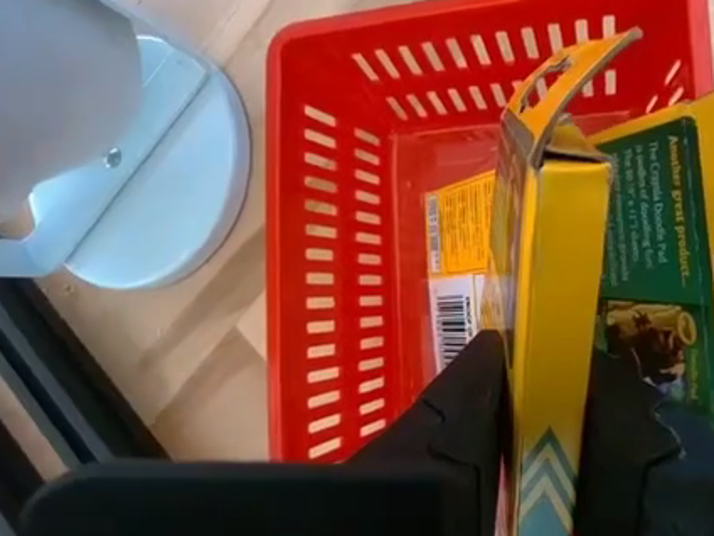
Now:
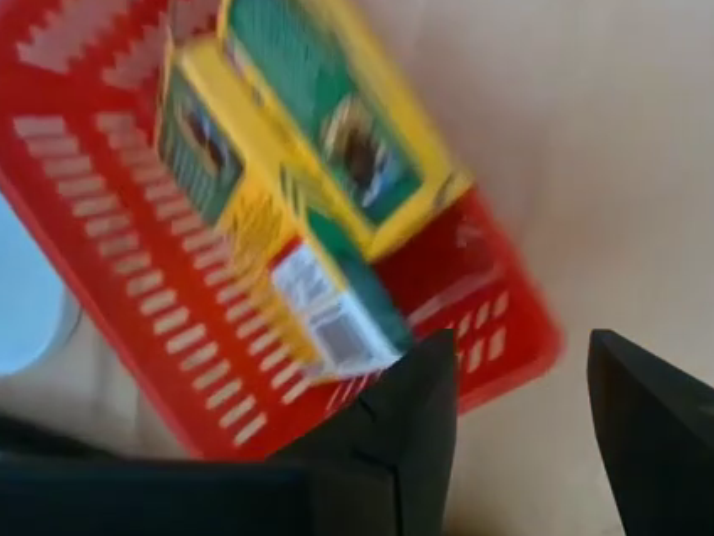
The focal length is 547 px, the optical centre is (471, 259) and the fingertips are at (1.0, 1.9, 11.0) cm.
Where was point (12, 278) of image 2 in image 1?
[167, 204]
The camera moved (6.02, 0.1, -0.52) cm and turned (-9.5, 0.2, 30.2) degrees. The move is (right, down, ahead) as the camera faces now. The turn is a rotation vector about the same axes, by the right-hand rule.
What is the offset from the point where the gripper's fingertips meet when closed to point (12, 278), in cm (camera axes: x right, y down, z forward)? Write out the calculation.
In image 1: (167, 204)
Lens distortion: small
Corrected for the turn = (167, 204) rotated by (9.5, -0.2, -30.2) degrees = (153, 279)
Shift in x = 153 - 12 = 141 px
Pixels from centre = 153 - 471 = -318 px
Depth = (focal length * move right - pixels from centre * move ahead) / shift = (547 * 6.02 - (-318) * (-0.52)) / 141 = (3292.94 - 165.36) / 141 = 3127.58 / 141 = 22.2 cm
Right of the camera ~ -18.9 cm
Down from the camera ~ 0.8 cm
From the fingertips = (right, down, depth) - fingertips = (-18.9, 0.8, 22.2) - (1.0, 1.9, 11.0) = (-19.9, -1.1, 11.2) cm
If I closed now, would that point be between the fingertips? no
